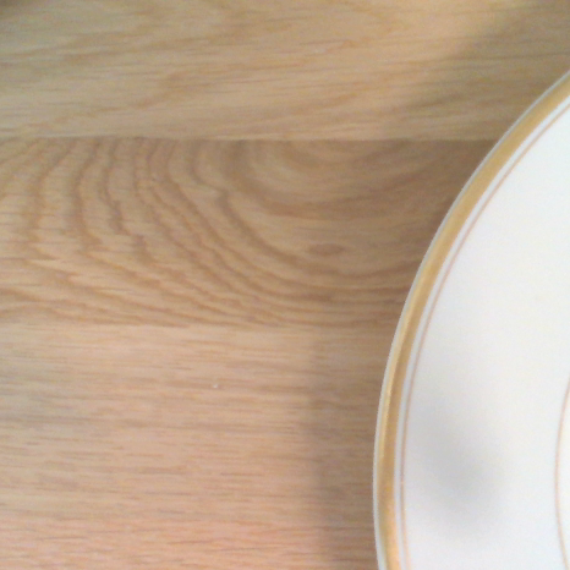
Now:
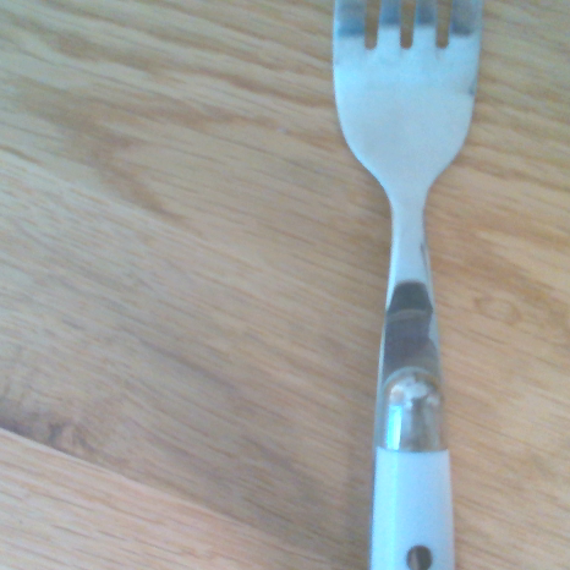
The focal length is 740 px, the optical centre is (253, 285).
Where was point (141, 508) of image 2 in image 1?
out of view
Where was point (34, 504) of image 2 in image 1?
out of view
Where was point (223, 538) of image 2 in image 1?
out of view
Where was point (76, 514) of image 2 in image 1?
out of view
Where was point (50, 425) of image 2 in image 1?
out of view
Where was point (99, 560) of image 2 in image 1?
out of view
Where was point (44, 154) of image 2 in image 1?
out of view
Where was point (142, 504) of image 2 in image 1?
out of view
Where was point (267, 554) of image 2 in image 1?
out of view
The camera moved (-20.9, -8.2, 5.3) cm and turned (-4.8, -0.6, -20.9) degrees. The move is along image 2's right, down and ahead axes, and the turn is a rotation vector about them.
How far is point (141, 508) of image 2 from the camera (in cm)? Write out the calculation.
Match in image 1: out of view, so can't triangulate
Depth: about 14.5 cm
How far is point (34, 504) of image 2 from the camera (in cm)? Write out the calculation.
Match in image 1: out of view, so can't triangulate
Depth: about 14.5 cm
